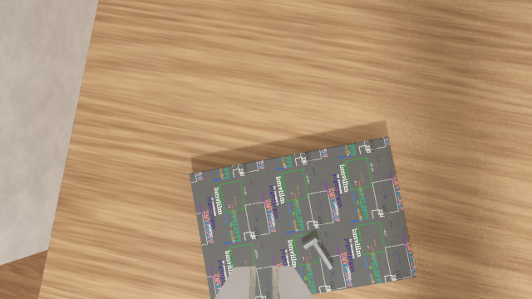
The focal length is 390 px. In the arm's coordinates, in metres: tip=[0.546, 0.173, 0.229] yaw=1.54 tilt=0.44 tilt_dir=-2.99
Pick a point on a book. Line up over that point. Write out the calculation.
Book: at (302, 208)
Where the gripper would land: (286, 198)
Error right in the image ≈ 0.015 m
Error up in the image ≈ -0.011 m
Image right, in the arm's axes = (cos(yaw), sin(yaw)) = (cos(1.54), sin(1.54)) = (0.031, 1.000)
Image up, in the arm's axes = (-sin(yaw), cos(yaw)) = (-1.000, 0.031)
Move = error right × image right + error up × image up = 0.015 × (0.031, 1.000) + (-0.011) × (-1.000, 0.031) = (0.011, 0.015) m
New position = tip + move = (0.546, 0.173) + (0.011, 0.015) = (0.557, 0.188) m
Length of the move = √(0.011² + 0.015²) = 0.019 m
Already lined up (within 0.02 m)? 0.019 < 0.02, so yes
